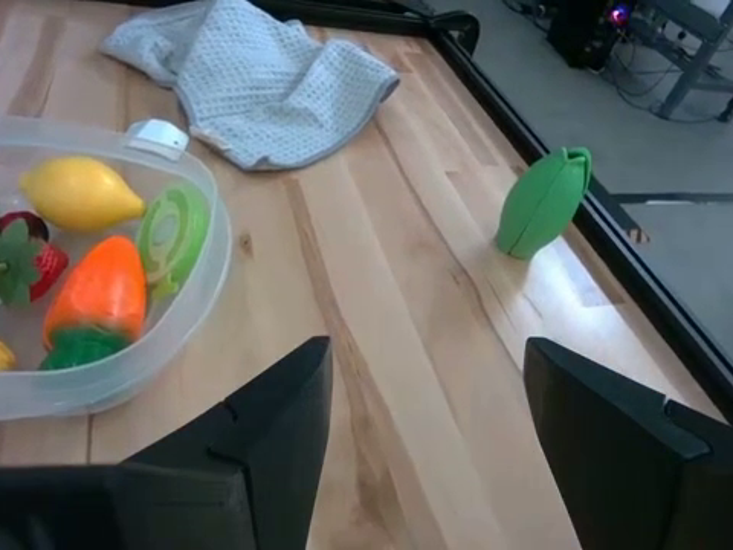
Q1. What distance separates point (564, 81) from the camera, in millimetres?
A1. 3074

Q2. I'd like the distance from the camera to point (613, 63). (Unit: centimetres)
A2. 338.5

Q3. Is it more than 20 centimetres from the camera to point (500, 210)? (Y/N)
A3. Y

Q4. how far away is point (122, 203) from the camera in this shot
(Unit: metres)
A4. 0.293

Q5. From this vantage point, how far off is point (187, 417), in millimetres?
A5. 249

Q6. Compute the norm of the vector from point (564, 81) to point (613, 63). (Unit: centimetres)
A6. 63.1

